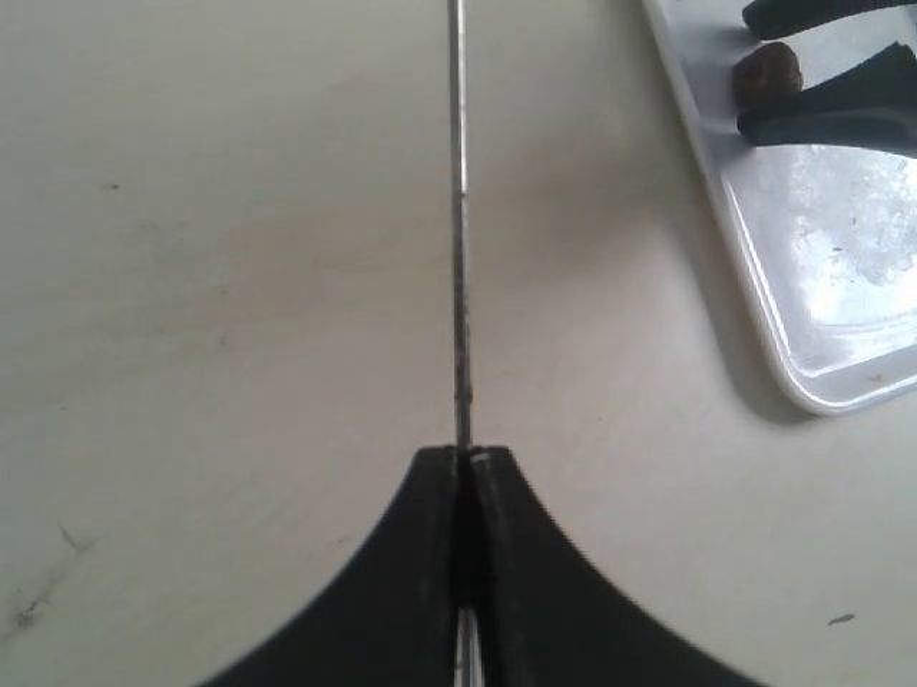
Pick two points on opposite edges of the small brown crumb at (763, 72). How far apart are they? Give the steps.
True span ~ 2.3 cm
Edges: (756, 50), (773, 99)
Apparent span = sqrt((773 - 756)**2 + (99 - 50)**2) = 52 px
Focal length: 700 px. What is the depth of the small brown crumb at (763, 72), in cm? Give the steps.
Depth = focal length * true span / apparent span = 700 * 2.3 / 52 = 31.0 cm
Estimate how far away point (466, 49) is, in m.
0.28
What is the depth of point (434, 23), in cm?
28.3
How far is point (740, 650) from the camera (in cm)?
26.4
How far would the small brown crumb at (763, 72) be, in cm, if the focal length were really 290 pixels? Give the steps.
Depth = focal length * true span / apparent span = 290 * 2.3 / 52 = 12.8 cm
